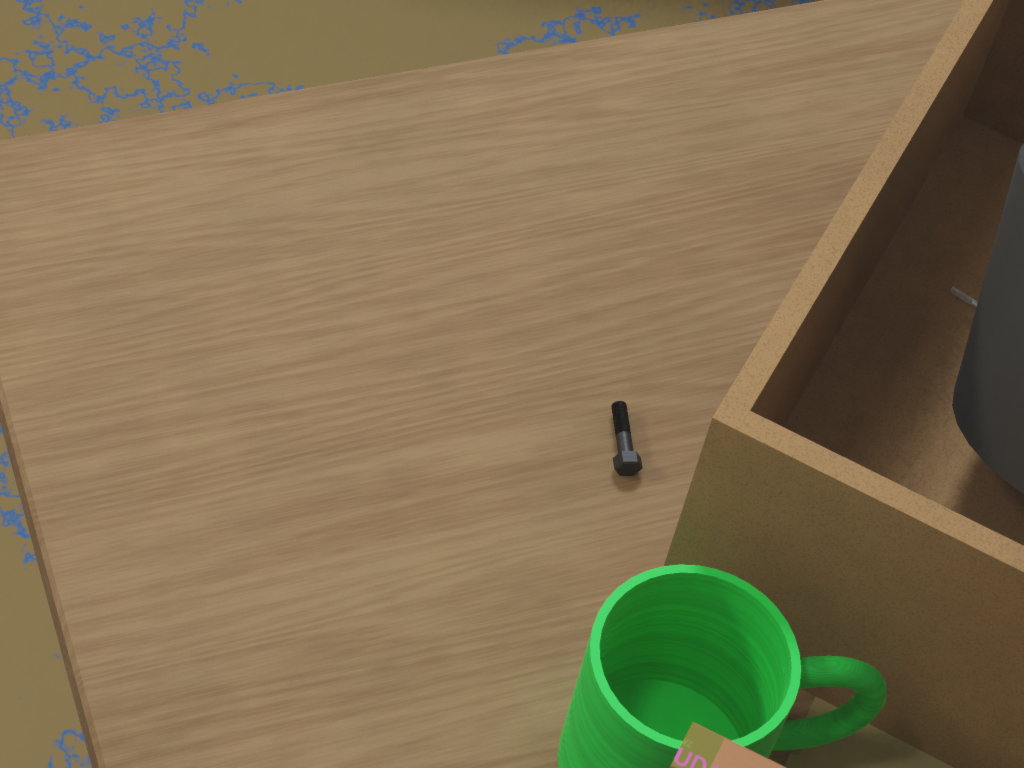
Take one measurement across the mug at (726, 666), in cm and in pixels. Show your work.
Real size ≈ 9.7 cm
Edge pixels: (581, 666), (872, 666)
Size in pixels = 872 − 581 = 291 px
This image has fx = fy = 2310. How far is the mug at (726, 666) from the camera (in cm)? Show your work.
Distance = focal length × real size ÷ size in pixels = 2310 × 9.7 ÷ 291 = 77.0 cm
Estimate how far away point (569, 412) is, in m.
0.874
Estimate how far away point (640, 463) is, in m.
0.856
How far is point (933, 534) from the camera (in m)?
0.717
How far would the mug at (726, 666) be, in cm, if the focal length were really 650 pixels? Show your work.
Distance = focal length × real size ÷ size in pixels = 650 × 9.7 ÷ 291 = 21.7 cm
